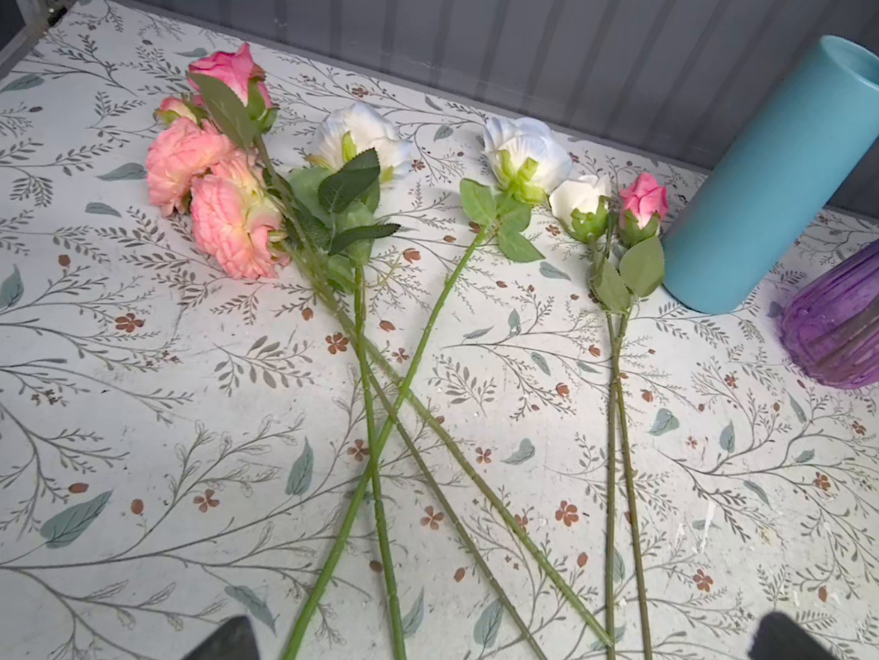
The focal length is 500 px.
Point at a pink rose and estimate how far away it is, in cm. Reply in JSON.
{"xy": [186, 146], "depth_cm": 34.4}
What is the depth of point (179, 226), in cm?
37.5
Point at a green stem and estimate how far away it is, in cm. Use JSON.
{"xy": [377, 493], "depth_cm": 29.8}
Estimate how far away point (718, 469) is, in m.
0.406
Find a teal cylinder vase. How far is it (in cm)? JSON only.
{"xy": [816, 127], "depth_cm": 36.3}
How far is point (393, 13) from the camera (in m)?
0.544
